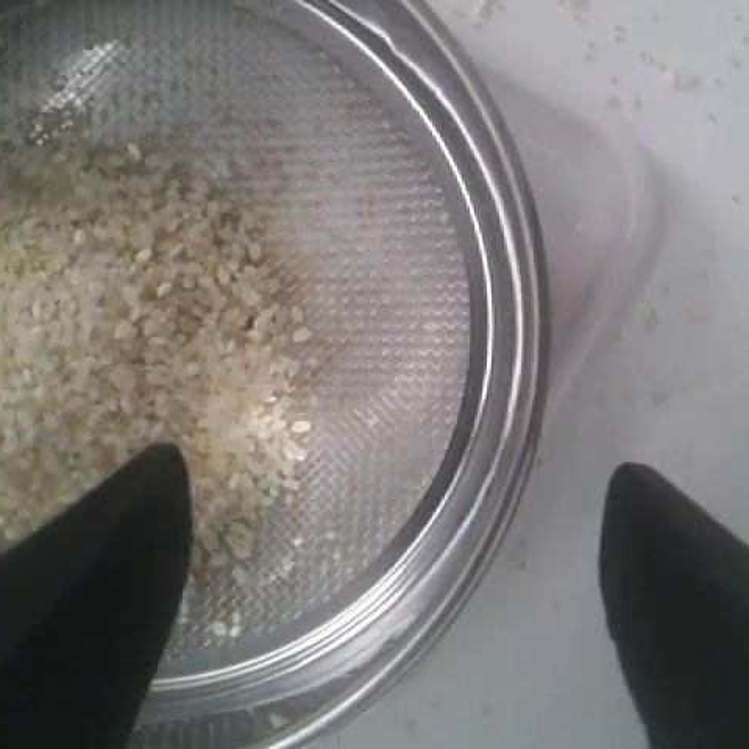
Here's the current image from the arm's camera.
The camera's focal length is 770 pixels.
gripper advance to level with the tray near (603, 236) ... 11cm.
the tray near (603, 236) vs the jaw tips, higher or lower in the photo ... Higher.
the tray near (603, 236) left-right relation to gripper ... Right.
